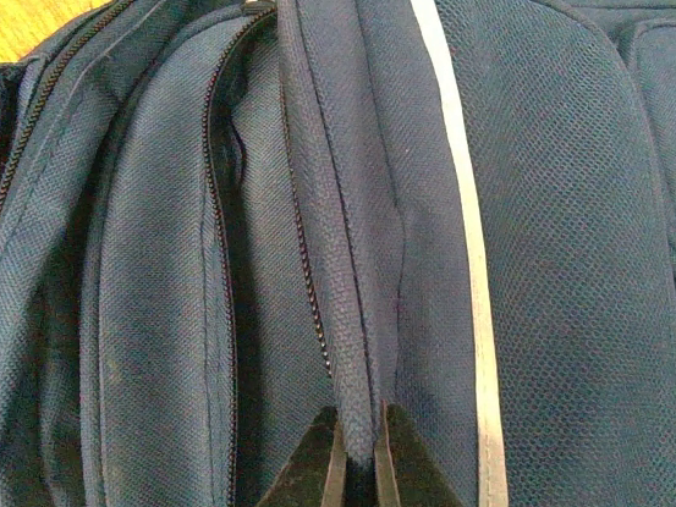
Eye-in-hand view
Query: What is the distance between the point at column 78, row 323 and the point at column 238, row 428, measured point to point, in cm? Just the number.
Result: 5.6
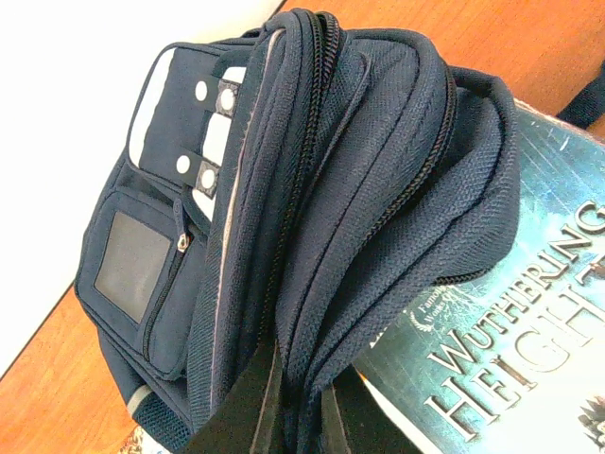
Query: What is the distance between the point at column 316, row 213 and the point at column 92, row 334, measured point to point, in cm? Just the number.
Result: 49.2
